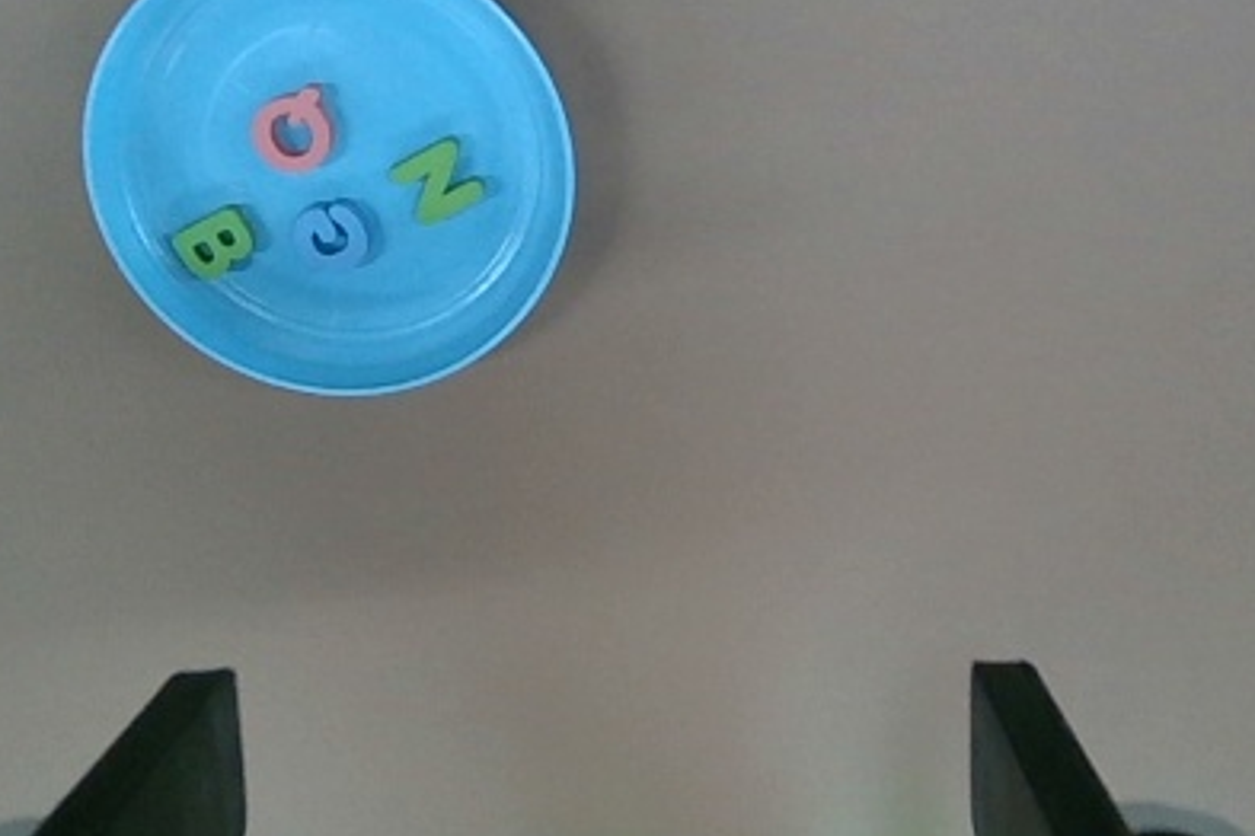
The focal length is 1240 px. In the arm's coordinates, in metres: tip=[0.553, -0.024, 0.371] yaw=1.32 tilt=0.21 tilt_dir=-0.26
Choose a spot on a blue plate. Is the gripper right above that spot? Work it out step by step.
Blue plate: pixel (327, 161)
Where the gripper would land: (653, 90)
Gap right in the picture ≈ -0.138 m
Gap up in the picture ≈ -0.027 m
Picture right, in the arm's axes = (cos(yaw), sin(yaw)) = (cos(1.32), sin(1.32)) = (0.248, 0.969)
Picture up, in the arm's axes = (-sin(yaw), cos(yaw)) = (-0.969, 0.248)
Move = gap right · picture right + gap up · picture up = -0.138 · (0.248, 0.969) + (-0.027) · (-0.969, 0.248) = (-0.008, -0.140) m
Target = tip + move = (0.553, -0.024) + (-0.008, -0.140) = (0.545, -0.164) m
Distance to move = √((-0.008)² + (-0.140)²) = 0.140 m
Lined up (within 0.02 m)? 0.140 ≥ 0.02, so no
